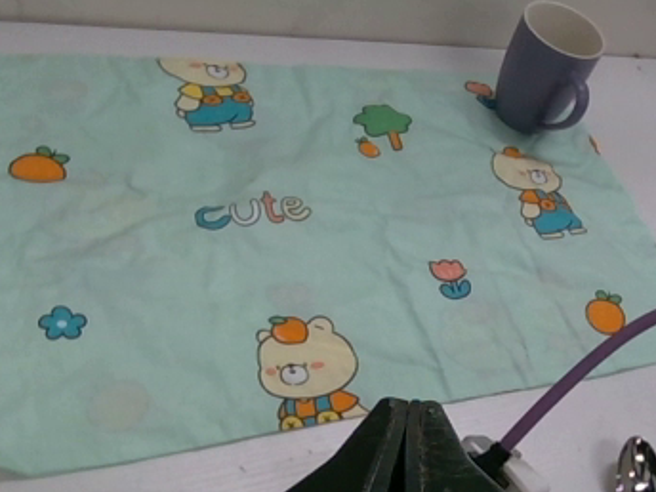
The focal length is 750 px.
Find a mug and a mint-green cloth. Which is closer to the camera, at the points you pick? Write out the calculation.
Mug: at (553, 52), depth ≈ 64.9 cm
Mint-green cloth: at (126, 296), depth ≈ 48.8 cm
Compare the depths: 48.8 < 64.9
Closer: mint-green cloth
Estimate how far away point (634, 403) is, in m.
0.582
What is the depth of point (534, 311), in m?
0.600
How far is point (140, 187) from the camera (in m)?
0.541
